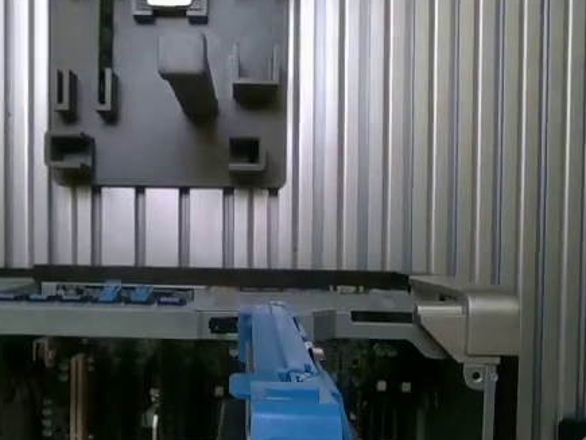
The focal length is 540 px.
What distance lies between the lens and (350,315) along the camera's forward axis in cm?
32.1

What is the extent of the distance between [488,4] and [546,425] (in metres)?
0.38

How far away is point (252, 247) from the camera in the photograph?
0.47 meters

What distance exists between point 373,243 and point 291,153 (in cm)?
10.8

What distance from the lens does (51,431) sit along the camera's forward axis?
0.43 m

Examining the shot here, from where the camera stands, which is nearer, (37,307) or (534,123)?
(37,307)

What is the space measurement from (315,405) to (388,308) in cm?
22.2

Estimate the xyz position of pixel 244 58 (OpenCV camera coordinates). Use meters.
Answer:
(-0.044, -0.141, 0.478)

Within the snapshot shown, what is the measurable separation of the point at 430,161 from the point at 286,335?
13.62 inches

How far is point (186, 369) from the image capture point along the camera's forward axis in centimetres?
44.4

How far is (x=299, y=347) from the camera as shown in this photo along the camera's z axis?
0.17 meters

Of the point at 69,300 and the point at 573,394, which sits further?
the point at 573,394

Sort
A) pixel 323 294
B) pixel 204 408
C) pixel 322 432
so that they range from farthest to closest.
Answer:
1. pixel 204 408
2. pixel 323 294
3. pixel 322 432

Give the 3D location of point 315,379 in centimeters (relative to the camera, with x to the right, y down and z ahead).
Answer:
(0.6, 4.2, 13.8)

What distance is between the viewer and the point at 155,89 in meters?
0.47

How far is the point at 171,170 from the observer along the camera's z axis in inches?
18.37

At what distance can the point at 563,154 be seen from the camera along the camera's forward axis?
19.92 inches
